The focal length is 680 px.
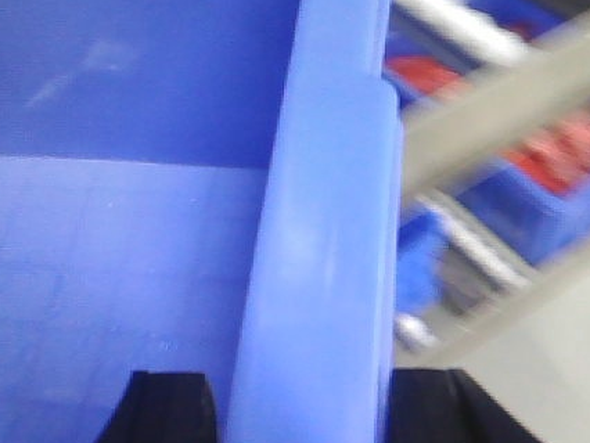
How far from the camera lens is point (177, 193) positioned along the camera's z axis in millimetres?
326

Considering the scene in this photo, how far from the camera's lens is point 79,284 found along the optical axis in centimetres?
30.2

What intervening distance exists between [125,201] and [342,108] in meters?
0.21

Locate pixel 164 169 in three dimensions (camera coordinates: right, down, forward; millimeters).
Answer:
(-64, -25, 333)

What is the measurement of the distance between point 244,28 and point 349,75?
13.0 cm

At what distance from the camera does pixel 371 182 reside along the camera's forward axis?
123 millimetres

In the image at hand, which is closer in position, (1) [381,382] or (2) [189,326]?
(1) [381,382]

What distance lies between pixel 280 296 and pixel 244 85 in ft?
0.61

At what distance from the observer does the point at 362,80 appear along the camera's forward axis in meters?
0.14

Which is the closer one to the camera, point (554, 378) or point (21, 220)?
point (21, 220)

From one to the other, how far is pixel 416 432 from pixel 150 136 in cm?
24.9

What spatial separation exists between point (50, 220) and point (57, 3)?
0.351 ft

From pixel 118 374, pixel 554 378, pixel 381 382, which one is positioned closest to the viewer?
pixel 381 382

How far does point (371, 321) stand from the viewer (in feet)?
0.36

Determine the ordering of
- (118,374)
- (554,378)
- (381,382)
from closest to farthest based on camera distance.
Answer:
(381,382) < (118,374) < (554,378)

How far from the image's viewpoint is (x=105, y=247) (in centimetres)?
31.1

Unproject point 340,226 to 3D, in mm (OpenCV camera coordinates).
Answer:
(8, 1, 115)

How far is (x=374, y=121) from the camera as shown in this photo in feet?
0.44

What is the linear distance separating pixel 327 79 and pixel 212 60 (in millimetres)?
147

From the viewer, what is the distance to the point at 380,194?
0.12 m

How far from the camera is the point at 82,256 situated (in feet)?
1.01

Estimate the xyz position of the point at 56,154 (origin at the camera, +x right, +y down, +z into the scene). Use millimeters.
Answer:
(-117, -33, 334)

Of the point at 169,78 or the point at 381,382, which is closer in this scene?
the point at 381,382
